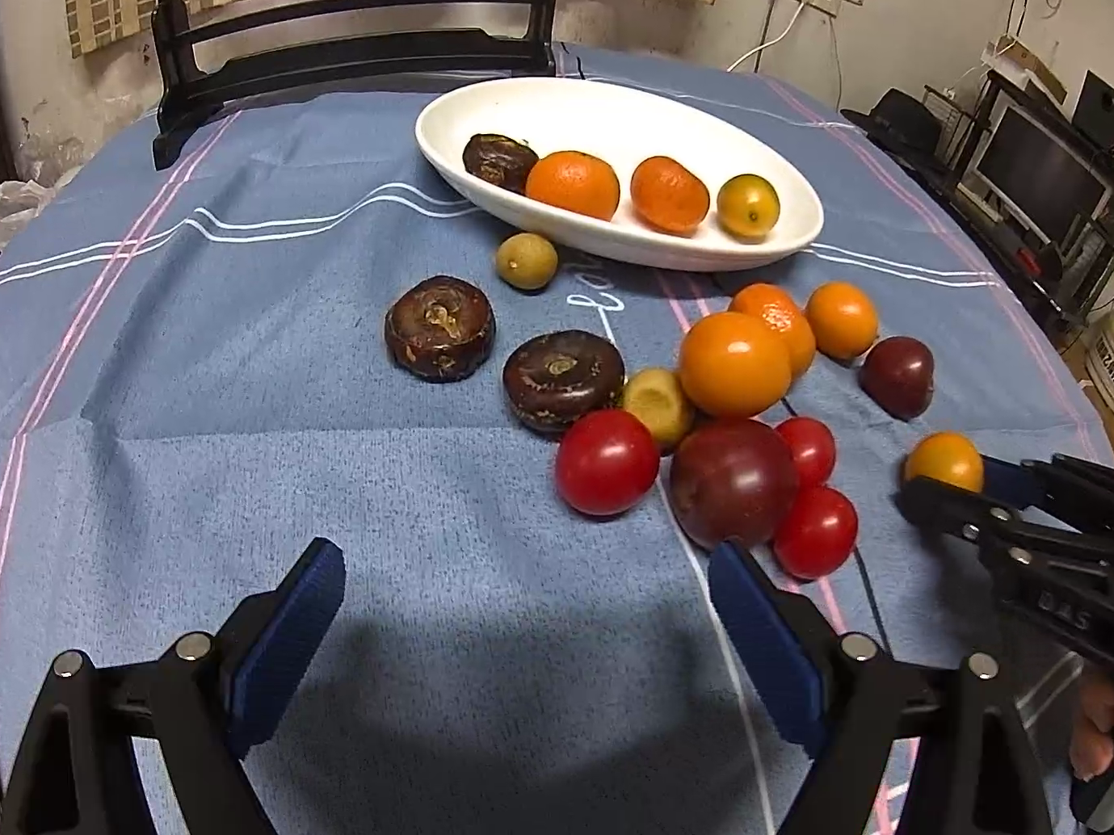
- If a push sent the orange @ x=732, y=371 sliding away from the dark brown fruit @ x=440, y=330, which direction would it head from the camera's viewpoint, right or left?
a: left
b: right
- b
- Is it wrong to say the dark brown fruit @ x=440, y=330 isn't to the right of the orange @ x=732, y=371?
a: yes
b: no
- b
